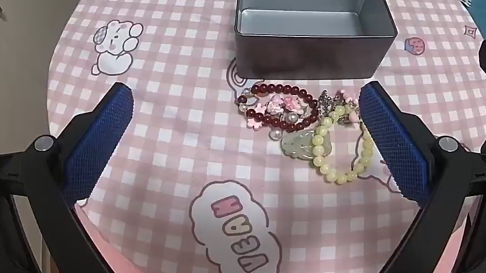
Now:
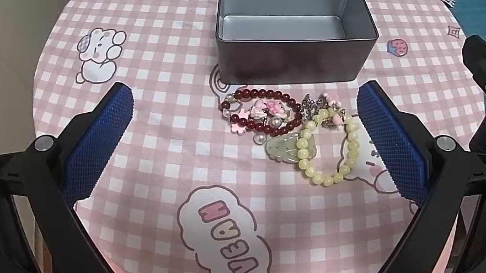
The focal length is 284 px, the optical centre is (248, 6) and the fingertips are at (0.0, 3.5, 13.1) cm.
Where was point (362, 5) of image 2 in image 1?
[381, 2]
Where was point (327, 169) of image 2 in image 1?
[341, 166]
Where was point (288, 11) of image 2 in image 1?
[307, 6]
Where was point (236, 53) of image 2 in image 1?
[254, 48]
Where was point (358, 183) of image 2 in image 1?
[371, 182]
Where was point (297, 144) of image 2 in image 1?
[313, 140]
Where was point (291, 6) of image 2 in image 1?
[309, 1]
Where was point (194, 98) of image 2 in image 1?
[210, 92]
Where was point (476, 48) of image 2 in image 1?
out of view
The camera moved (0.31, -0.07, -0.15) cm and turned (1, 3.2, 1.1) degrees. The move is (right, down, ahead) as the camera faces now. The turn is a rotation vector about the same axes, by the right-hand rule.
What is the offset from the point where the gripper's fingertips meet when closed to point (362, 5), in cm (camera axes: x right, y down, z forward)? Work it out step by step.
Same point in image 1: (381, 2)
Lens distortion: too large to triangulate
Estimated depth ≈ 27.4 cm
Right of the camera ≈ 11.7 cm
Down from the camera ≈ -0.1 cm
Offset = (right, down, depth) - fingertips = (11.7, -0.1, 27.4) - (0.0, 3.5, 13.1) = (11.7, -3.6, 14.3) cm
Would the fingertips close on that exact spot? no
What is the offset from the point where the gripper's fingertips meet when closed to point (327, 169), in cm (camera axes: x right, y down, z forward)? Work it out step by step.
Same point in image 1: (341, 166)
Lens distortion: too large to triangulate
Estimated depth ≈ 21.3 cm
Right of the camera ≈ 7.0 cm
Down from the camera ≈ 14.4 cm
Offset = (right, down, depth) - fingertips = (7.0, 14.4, 21.3) - (0.0, 3.5, 13.1) = (7.0, 10.9, 8.2) cm
Would the fingertips close on that exact spot? no
